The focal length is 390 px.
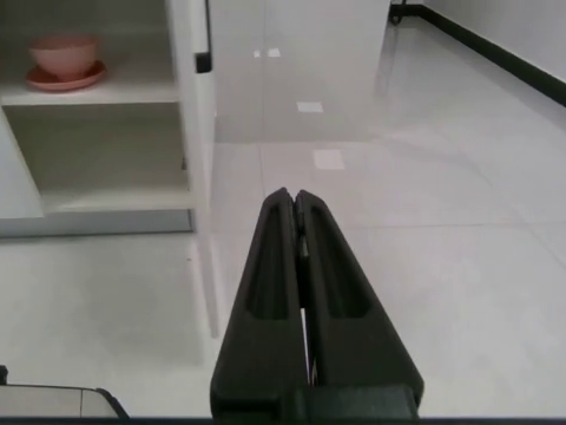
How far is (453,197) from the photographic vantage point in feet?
4.061

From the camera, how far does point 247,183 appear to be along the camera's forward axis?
125.6 centimetres

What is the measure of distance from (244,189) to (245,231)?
0.208 m

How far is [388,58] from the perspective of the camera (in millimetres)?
2212

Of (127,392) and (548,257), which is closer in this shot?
(127,392)

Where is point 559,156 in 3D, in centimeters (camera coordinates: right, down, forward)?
(102.2, -20.7, 144.5)

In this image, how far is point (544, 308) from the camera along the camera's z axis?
916mm

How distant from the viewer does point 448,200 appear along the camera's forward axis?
4.023 feet

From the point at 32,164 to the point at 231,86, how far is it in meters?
0.705

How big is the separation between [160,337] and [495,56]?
2275 mm

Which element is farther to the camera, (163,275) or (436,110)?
(436,110)

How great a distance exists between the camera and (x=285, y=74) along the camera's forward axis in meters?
1.390

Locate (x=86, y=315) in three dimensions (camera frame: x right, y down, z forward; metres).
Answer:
(-0.451, 0.237, 0.851)

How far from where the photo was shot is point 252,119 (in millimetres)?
1455

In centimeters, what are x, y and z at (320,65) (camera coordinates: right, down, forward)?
(13.1, -52.9, 138.4)

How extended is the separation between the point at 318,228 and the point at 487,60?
2.547m

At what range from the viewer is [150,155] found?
1112 millimetres

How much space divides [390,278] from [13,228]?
1.023 m

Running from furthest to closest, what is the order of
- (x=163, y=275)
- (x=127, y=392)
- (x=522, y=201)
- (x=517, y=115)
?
(x=517, y=115)
(x=522, y=201)
(x=163, y=275)
(x=127, y=392)

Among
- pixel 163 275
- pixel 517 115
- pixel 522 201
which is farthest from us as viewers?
pixel 517 115

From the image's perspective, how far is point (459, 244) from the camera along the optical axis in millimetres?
1074

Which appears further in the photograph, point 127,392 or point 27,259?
point 27,259

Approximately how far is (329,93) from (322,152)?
23.6 cm
